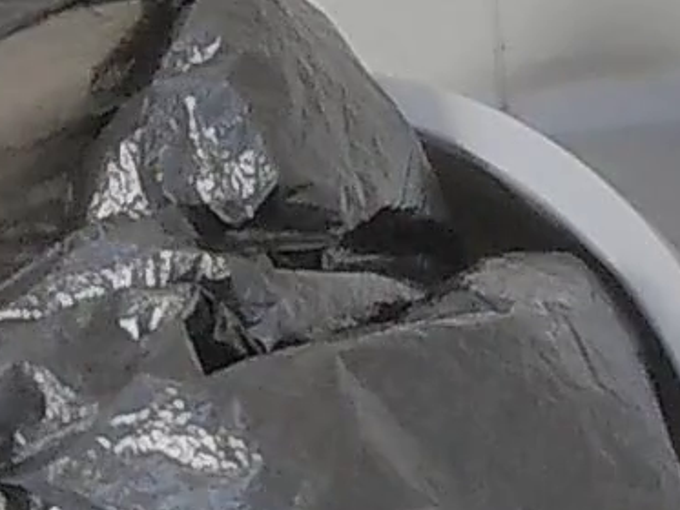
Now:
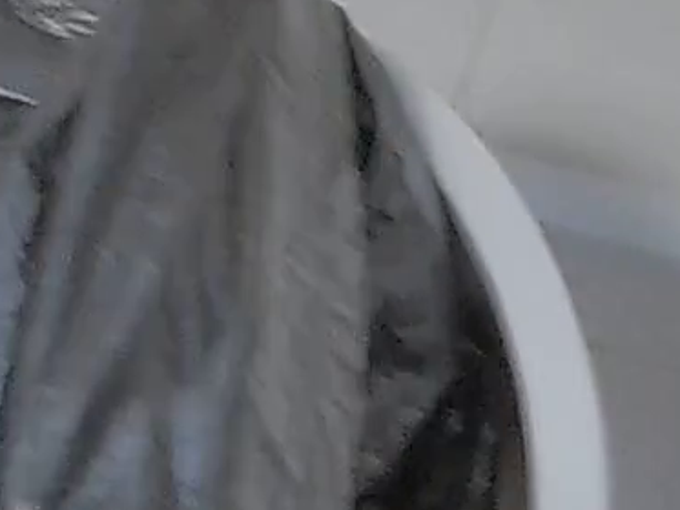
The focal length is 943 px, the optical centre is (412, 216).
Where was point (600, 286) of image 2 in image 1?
out of view
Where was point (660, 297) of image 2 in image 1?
out of view
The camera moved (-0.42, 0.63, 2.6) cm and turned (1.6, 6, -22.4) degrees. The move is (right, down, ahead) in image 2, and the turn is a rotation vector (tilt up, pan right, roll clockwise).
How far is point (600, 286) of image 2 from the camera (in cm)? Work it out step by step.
In image 1: out of view, so can't triangulate
Depth ≈ 41.4 cm
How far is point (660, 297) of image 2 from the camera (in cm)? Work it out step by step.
In image 1: out of view, so can't triangulate
Depth ≈ 40.7 cm
